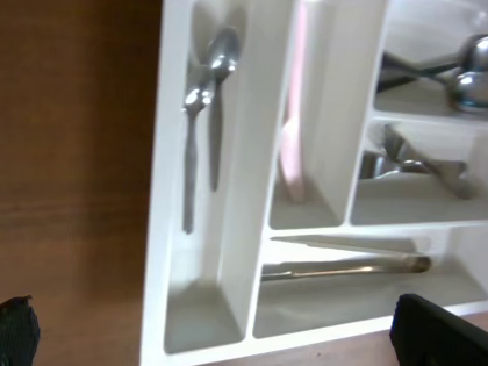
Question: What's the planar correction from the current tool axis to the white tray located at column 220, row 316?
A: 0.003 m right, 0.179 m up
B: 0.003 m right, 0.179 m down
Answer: B: 0.003 m right, 0.179 m down

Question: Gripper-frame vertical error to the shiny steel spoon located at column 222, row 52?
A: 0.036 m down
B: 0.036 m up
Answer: B: 0.036 m up

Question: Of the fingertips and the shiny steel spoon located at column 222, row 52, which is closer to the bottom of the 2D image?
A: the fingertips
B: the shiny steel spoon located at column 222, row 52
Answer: A: the fingertips

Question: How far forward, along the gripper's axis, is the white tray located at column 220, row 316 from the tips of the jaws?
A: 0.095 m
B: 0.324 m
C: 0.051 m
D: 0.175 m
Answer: D: 0.175 m

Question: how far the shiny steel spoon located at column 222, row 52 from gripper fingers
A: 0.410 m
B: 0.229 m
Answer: B: 0.229 m

